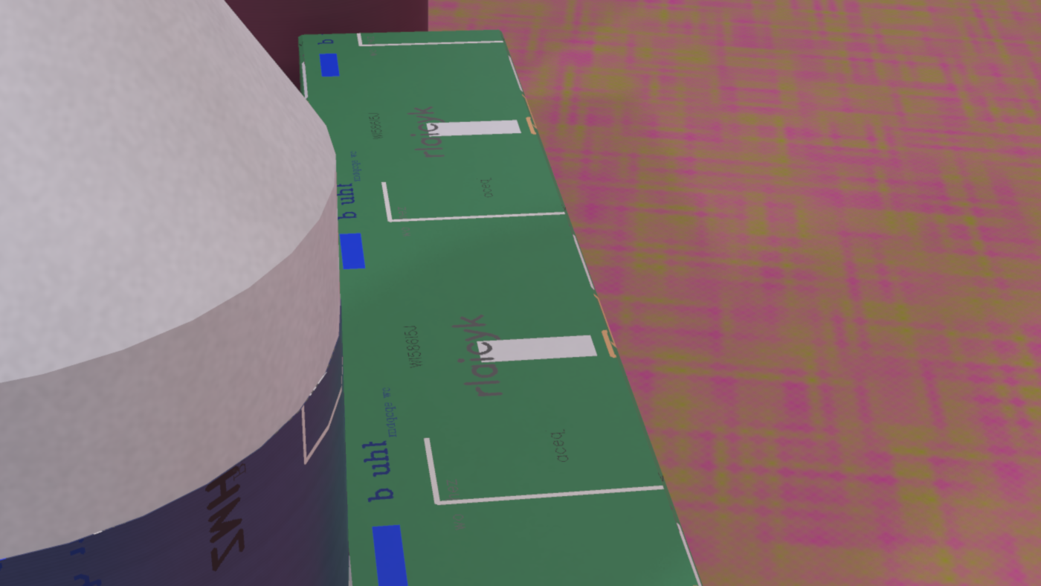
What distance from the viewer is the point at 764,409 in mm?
283

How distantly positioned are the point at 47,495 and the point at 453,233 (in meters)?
0.150

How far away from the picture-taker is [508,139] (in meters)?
0.288

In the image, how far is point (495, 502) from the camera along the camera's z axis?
0.201 meters

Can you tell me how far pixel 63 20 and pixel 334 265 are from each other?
3.3cm

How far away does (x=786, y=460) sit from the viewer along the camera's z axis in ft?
0.889

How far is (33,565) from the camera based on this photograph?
11.4 centimetres

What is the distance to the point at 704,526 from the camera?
255 millimetres

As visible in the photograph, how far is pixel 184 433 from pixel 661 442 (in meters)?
0.165

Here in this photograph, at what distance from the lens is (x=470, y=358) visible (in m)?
0.228

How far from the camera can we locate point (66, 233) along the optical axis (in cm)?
10.8

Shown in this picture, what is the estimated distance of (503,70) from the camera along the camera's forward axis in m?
0.314

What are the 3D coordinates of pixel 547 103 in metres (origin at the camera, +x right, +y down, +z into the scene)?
(0.007, -0.046, 0.389)

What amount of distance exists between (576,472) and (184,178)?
0.333 feet

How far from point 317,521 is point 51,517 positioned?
0.030 meters

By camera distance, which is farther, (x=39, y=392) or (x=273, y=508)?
(x=273, y=508)

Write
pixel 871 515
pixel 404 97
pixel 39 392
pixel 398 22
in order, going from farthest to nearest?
pixel 398 22, pixel 404 97, pixel 871 515, pixel 39 392

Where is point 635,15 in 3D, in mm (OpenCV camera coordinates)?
(32, -77, 440)

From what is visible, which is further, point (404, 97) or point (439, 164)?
point (404, 97)

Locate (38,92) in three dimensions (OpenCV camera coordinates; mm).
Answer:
(-33, -14, 109)

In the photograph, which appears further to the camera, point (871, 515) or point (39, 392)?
point (871, 515)

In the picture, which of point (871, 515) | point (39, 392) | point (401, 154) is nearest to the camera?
point (39, 392)

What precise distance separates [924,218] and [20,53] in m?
0.267
